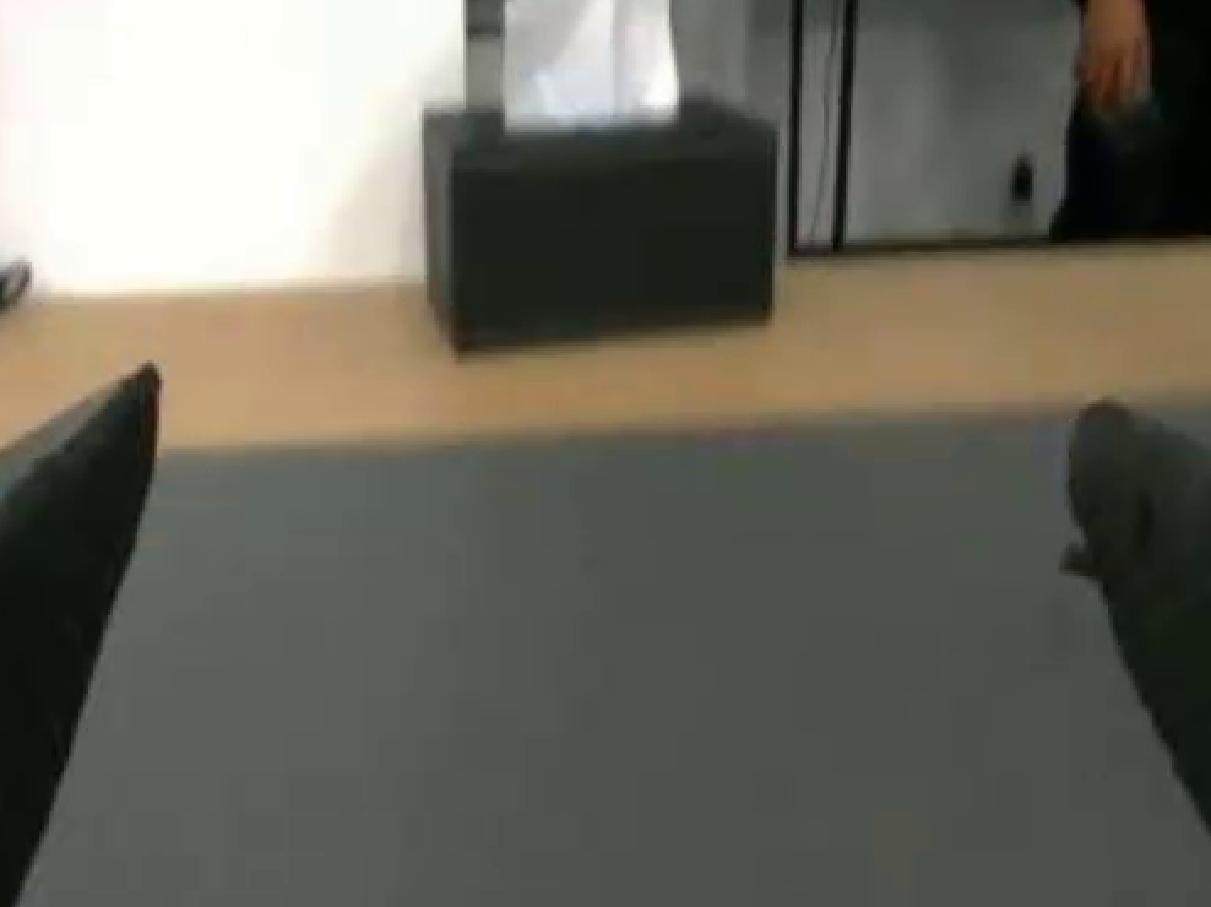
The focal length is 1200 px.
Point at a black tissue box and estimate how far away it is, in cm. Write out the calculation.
Location: (621, 226)
Endpoints: (427, 232), (775, 214)
Size in pixels = sqrt((775 - 427)^2 + (232 - 214)^2) = 348 px
Physical size: about 20.9 cm
Depth = focal length * physical size / size in pixels = 1200 * 20.9 / 348 = 72.1 cm
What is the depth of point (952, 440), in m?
0.581
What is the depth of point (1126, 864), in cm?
33.6
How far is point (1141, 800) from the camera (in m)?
0.358
